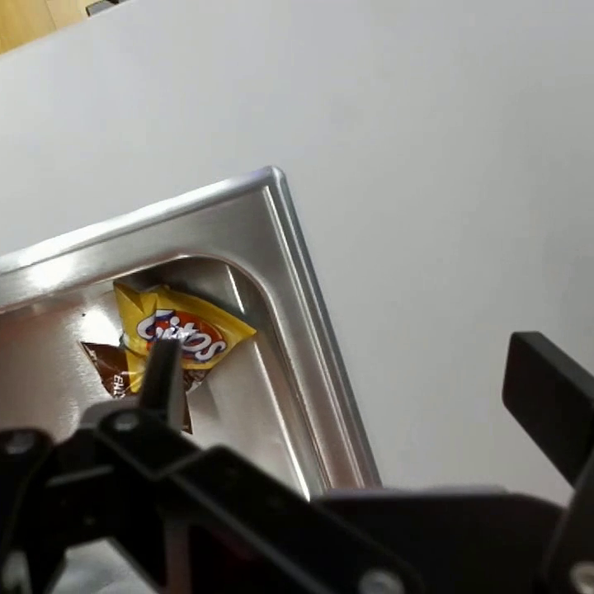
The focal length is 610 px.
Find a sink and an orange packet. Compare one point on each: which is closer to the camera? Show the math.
Sink: at (82, 239), depth: about 38.0 cm
Orange packet: at (205, 317), depth: about 43.4 cm
Compare the depths: 38.0 < 43.4
Answer: sink
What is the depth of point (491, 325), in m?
0.358
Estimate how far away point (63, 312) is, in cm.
48.1
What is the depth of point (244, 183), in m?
0.353
